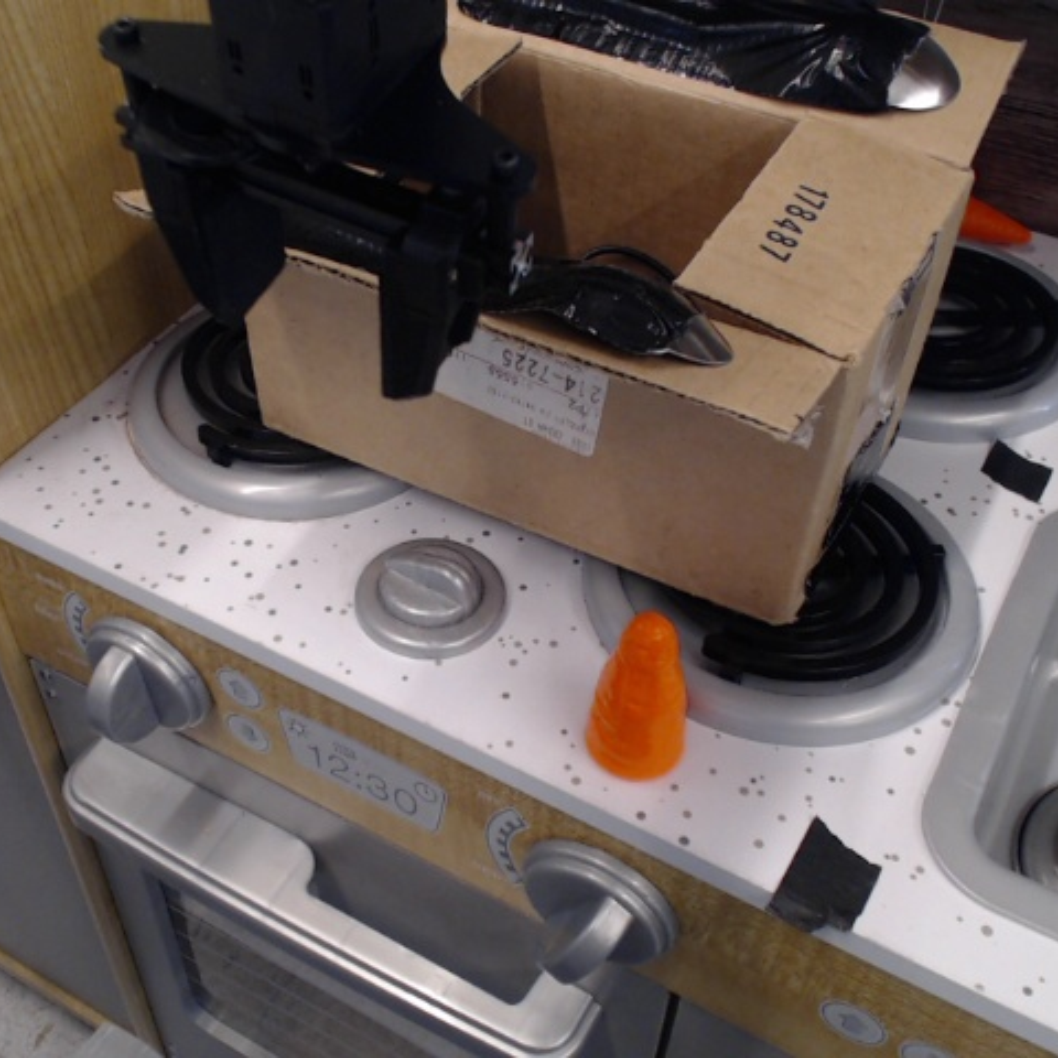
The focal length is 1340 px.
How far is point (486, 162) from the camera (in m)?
0.268
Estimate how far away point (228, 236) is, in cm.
31.9
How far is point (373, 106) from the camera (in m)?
0.272
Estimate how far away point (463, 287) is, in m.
0.290
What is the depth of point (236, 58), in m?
0.259
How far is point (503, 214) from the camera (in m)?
0.269
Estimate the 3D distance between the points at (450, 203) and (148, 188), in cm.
7.3
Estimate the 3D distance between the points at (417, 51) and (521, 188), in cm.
4.2
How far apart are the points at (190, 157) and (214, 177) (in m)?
0.009
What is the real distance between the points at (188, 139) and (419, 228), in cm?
6.0
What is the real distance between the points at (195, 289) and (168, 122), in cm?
4.4
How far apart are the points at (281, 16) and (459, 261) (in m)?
0.061
